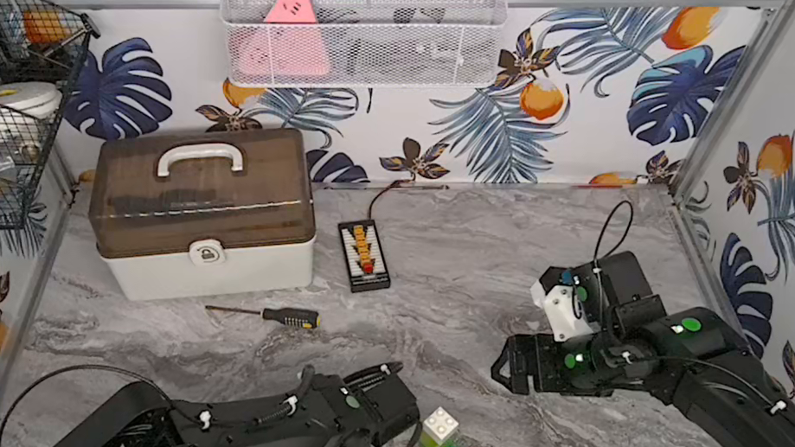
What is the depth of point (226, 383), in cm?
97.9
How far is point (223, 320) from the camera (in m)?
1.045
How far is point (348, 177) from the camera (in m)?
1.256
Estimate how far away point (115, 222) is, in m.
0.949
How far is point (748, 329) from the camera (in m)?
1.080
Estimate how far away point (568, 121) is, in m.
1.148
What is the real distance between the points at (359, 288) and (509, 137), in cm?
40.1
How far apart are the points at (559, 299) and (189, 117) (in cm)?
72.2
